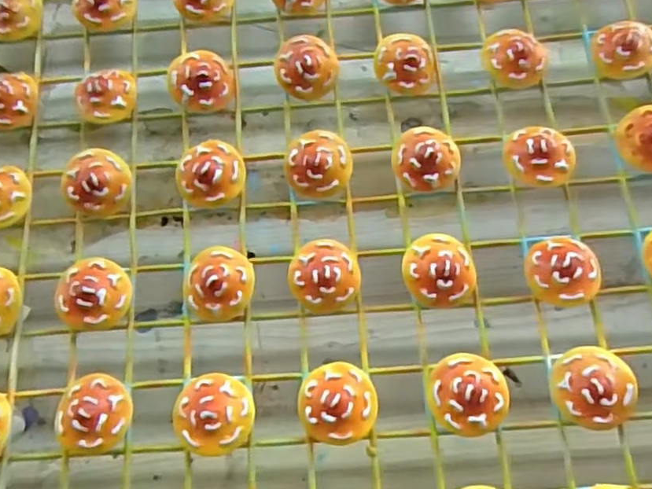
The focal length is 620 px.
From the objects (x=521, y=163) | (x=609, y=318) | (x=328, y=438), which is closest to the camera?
(x=328, y=438)

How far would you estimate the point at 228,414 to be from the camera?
0.16m

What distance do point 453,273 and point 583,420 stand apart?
0.05m

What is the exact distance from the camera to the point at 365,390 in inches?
6.28

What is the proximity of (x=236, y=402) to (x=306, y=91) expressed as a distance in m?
0.09

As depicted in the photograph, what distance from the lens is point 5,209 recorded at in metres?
0.18

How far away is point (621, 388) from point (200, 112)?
0.456 ft

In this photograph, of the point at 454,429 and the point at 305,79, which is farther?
the point at 305,79

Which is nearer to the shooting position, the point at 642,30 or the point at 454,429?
the point at 454,429

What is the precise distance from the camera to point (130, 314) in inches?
6.76

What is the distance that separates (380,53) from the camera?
0.19m

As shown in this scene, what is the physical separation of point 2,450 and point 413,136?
0.14 meters

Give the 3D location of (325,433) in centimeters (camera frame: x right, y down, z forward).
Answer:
(0.0, 4.8, 15.8)

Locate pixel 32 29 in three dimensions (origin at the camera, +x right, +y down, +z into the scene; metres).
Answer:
(-0.095, -0.070, 0.197)

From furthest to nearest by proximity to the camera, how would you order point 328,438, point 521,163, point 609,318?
1. point 609,318
2. point 521,163
3. point 328,438

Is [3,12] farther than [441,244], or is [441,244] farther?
[3,12]

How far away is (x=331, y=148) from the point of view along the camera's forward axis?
178 mm

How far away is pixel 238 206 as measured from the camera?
18.1 centimetres

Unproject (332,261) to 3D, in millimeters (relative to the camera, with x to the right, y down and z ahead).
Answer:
(2, 5, 169)

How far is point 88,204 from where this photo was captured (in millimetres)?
178

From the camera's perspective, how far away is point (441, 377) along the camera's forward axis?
0.526ft

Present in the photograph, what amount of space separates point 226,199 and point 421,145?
5.8 centimetres
